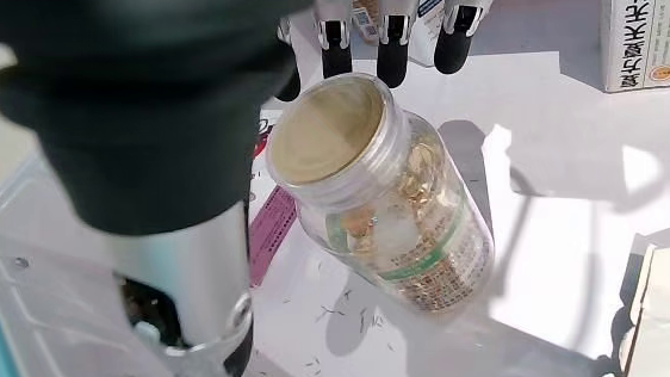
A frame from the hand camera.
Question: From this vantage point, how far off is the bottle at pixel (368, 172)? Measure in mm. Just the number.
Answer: 101

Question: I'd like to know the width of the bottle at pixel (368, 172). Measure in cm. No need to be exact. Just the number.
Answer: 5

